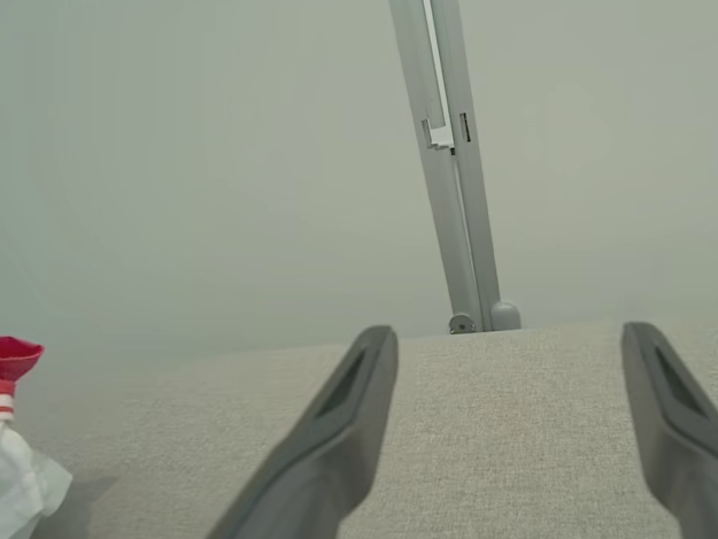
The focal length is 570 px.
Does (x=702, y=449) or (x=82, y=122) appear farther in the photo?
(x=82, y=122)

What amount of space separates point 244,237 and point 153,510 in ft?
1.664

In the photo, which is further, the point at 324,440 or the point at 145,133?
the point at 145,133

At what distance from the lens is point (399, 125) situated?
695 millimetres

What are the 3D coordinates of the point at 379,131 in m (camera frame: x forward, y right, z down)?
(0.706, 0.028, -0.166)

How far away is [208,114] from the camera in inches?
30.17

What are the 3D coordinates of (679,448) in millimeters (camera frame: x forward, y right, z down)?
(72, 45, 26)

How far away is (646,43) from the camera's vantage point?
1.908 feet

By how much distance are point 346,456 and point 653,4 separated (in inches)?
25.74

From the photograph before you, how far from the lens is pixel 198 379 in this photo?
1.652 feet

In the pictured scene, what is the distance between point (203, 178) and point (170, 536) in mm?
553

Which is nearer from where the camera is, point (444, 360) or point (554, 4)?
point (444, 360)

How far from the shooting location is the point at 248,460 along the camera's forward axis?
37.0 centimetres

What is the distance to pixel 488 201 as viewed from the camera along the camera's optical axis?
0.711 metres

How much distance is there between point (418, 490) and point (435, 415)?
67 millimetres

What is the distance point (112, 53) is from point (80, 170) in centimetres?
17.0

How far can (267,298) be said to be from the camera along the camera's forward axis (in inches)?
33.49

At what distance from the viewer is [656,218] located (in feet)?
2.123

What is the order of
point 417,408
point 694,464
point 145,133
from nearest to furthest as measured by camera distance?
point 694,464
point 417,408
point 145,133

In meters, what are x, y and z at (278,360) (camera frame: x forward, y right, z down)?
(0.503, -0.065, 0.078)

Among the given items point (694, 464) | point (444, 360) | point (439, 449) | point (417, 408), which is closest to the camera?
point (694, 464)

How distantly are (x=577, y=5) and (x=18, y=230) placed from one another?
2.699ft

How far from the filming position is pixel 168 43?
2.451 ft
